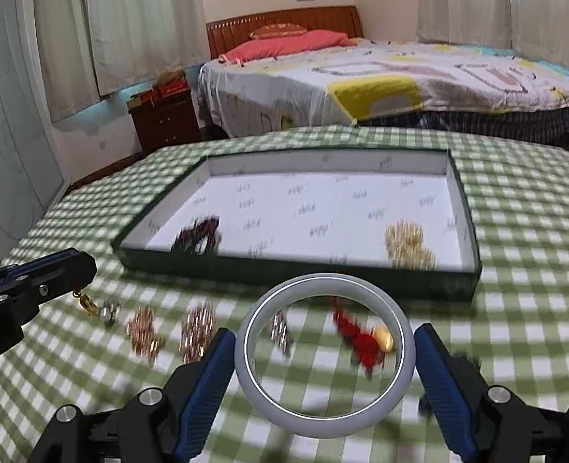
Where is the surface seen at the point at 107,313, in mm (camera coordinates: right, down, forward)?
(-160, 69, 245)

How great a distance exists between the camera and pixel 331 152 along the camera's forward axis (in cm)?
38.3

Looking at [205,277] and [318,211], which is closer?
[205,277]

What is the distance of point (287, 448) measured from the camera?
5.62 inches

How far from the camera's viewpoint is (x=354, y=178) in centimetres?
37.1

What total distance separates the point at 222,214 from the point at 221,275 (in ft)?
0.37

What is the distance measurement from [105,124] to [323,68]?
6.864 ft

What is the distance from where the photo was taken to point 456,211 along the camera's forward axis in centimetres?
26.8

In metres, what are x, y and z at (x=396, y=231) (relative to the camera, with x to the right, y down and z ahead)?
(0.095, -0.001, 0.258)

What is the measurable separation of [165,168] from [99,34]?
2151 millimetres

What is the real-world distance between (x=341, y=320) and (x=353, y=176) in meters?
0.22

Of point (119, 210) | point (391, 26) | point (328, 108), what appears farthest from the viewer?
point (391, 26)

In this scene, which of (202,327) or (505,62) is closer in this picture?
(202,327)

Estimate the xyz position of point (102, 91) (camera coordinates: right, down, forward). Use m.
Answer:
(-1.390, -1.055, 1.928)

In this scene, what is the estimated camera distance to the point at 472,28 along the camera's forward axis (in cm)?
134.1

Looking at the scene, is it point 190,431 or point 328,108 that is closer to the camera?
point 190,431

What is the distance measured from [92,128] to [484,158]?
2.66m

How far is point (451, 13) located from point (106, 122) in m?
2.58

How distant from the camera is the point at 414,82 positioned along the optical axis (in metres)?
0.61

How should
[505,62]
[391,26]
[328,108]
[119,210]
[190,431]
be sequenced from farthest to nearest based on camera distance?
1. [391,26]
2. [505,62]
3. [328,108]
4. [119,210]
5. [190,431]

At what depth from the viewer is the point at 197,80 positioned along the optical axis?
7.356 feet

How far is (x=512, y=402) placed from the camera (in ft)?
0.18

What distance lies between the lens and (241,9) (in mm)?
2139
